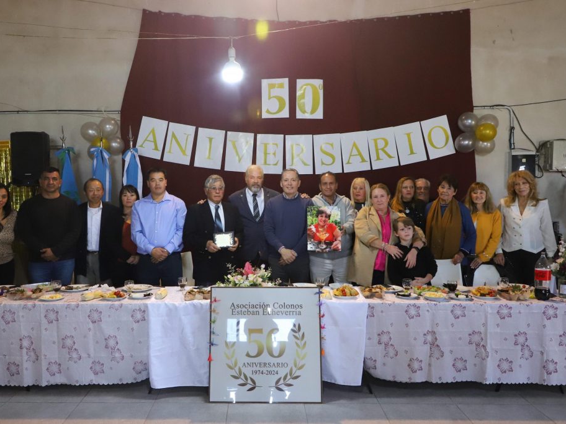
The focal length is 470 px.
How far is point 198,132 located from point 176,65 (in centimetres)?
89

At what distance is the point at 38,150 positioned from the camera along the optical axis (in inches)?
207

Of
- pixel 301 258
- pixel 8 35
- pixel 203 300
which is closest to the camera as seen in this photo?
pixel 203 300

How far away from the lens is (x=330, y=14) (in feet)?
19.9

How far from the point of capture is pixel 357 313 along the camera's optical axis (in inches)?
133

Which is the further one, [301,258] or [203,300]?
[301,258]

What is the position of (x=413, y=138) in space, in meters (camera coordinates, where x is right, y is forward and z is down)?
(1.60, 5.90, -0.91)

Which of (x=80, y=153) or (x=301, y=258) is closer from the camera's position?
(x=301, y=258)

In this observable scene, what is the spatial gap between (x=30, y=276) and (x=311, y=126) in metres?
3.60

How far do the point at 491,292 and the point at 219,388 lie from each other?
6.90ft

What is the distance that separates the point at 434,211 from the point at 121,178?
150 inches

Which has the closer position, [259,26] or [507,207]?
[507,207]

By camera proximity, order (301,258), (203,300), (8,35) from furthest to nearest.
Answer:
(8,35), (301,258), (203,300)

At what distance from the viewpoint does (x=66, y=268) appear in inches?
170

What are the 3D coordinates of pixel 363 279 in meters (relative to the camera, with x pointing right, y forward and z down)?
(0.70, 4.19, 0.60)

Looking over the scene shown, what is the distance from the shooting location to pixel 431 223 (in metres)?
4.81

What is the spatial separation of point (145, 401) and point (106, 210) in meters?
2.06

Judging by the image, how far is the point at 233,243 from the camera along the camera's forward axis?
4245mm

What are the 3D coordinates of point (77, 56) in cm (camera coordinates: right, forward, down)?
(-266, 590, -201)

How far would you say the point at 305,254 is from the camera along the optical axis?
14.4ft

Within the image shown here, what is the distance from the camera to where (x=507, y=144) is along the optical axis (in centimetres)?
619

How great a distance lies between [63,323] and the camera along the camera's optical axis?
327cm

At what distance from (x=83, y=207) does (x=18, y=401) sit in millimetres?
1985
